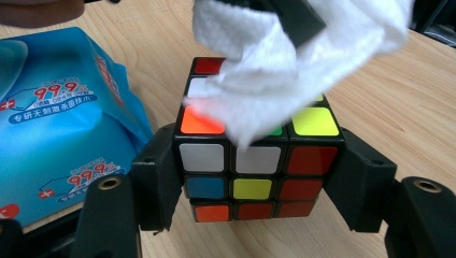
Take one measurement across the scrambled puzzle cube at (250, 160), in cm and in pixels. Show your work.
True size ≈ 4.9 cm
Edges: (178, 166), (338, 154)
Size in the image = √((338 − 178)² + (166 − 154)²) = 160 px
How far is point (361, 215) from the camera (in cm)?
6.3
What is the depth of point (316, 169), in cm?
7.5
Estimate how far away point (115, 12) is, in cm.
34.2
